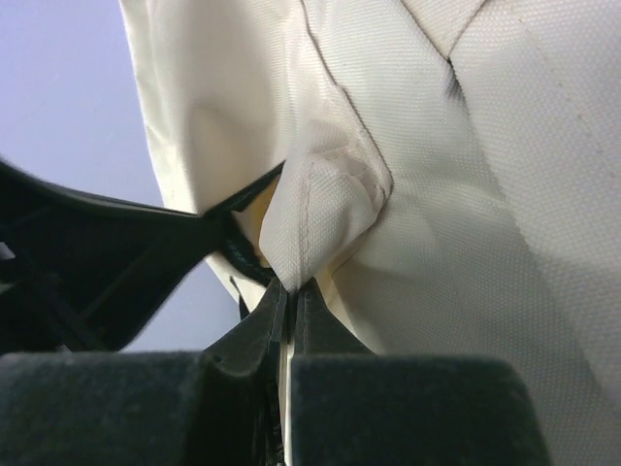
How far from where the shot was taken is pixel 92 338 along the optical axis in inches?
5.30

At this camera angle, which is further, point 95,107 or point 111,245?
point 95,107

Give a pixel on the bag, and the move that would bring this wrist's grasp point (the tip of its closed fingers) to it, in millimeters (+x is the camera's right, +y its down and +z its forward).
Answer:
[484,194], offset (51, -30, -49)

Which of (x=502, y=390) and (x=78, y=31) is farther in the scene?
(x=78, y=31)

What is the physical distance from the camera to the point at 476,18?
0.288 feet

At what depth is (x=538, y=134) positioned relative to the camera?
82mm

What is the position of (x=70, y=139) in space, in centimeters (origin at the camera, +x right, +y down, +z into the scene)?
(-29.8, -11.8, 46.1)

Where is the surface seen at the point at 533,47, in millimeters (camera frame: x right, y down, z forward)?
(47, -41, 81)

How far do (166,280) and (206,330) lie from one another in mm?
463

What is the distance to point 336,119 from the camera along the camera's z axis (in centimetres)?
12.6

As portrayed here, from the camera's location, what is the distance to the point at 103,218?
140 millimetres

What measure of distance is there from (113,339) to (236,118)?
0.104 metres

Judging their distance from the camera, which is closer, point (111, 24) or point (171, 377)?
point (171, 377)

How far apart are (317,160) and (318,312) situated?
4.7 cm

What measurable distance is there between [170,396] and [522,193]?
0.082 m

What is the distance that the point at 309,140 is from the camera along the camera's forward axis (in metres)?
0.125

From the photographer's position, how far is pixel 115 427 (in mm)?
29

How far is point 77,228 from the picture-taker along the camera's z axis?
132 millimetres
